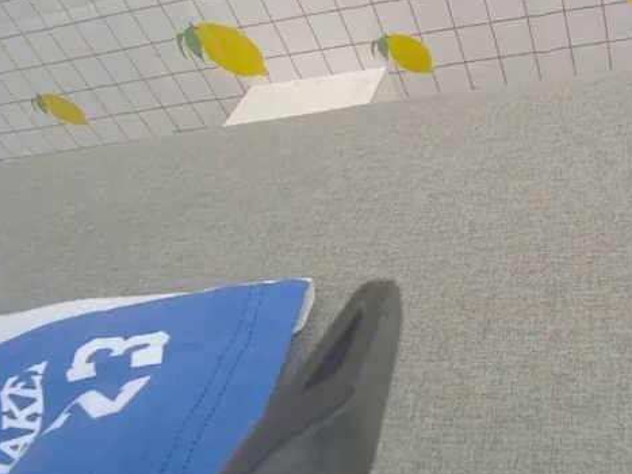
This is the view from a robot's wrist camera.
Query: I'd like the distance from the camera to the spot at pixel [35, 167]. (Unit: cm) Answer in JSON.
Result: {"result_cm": 52.8}
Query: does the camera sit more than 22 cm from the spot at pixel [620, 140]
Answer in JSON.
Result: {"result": true}
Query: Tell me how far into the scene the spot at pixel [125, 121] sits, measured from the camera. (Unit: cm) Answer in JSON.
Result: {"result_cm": 118.4}
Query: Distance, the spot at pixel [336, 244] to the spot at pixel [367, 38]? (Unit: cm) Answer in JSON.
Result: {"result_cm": 67.4}
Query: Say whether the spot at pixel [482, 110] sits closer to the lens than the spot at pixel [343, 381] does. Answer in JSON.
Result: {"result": false}
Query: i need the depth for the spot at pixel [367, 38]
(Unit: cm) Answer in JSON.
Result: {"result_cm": 92.2}
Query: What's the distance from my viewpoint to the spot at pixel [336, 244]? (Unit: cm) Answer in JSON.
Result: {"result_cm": 30.7}
